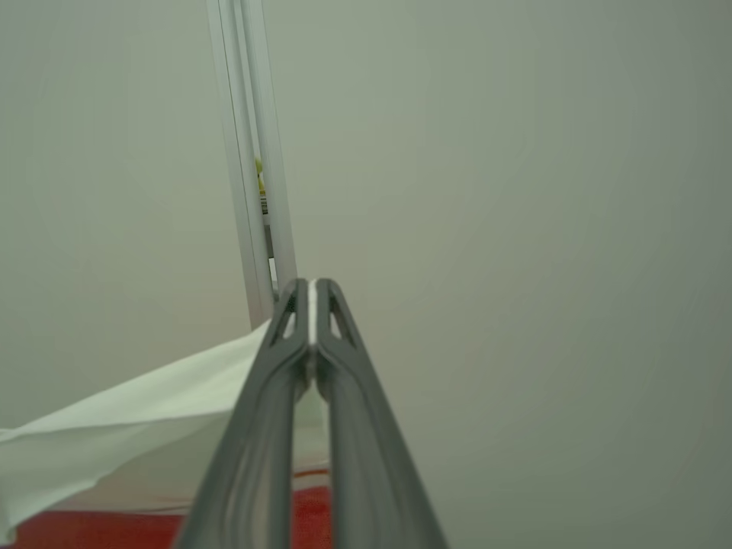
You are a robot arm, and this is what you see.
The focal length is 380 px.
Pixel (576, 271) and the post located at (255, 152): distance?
About 47.6 centimetres.
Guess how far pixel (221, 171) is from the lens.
Estimated at 54.4 centimetres.
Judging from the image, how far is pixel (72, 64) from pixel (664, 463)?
Estimated: 104.9 centimetres.
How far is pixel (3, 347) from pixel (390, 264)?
About 64.8 centimetres apart.
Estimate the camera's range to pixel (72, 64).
54.0 centimetres, roughly.
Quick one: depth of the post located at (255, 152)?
Approximately 54.6 centimetres.
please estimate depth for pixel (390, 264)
Roughly 54.4 centimetres.
